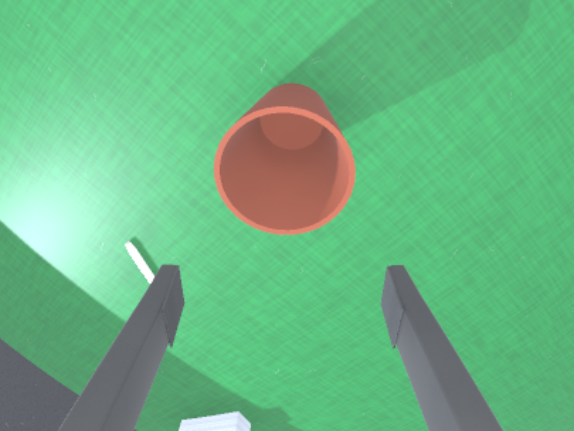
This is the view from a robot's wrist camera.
The cup near (285, 163) and the plug near (139, 261) sit about 6.2 inches from each other.
Measured from the camera, the farther of the cup near (285, 163) and the plug near (139, 261) is the plug.
Judging by eye, the surface at (54, 251) is 14.1 inches from the camera.
The 3D distance between the surface at (241, 7) and the surface at (102, 295) comes to 11.3 inches.
The depth gap between the surface at (241, 7) and the farther surface at (529, 210) is 2.4 inches.
Between the surface at (295, 253) and the surface at (108, 95), the one more in the foreground is the surface at (108, 95).
